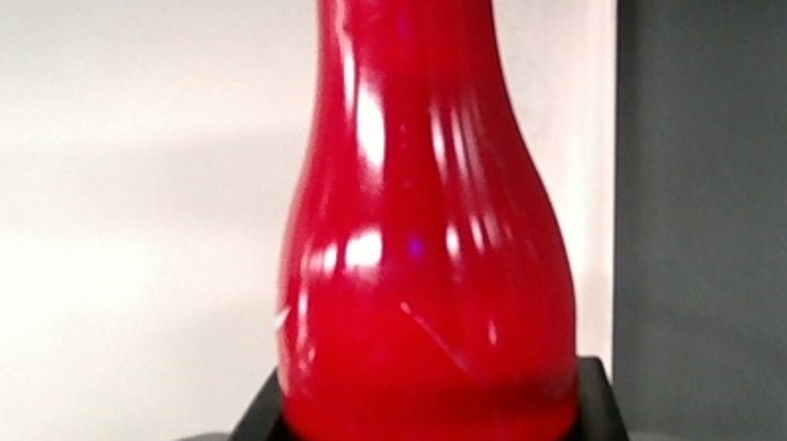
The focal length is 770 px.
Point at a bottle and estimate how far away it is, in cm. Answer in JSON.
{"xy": [424, 299], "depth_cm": 11.0}
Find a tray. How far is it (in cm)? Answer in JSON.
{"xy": [78, 70], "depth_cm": 27.1}
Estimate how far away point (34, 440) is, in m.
0.29
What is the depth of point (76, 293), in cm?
28.1
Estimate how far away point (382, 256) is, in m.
0.11
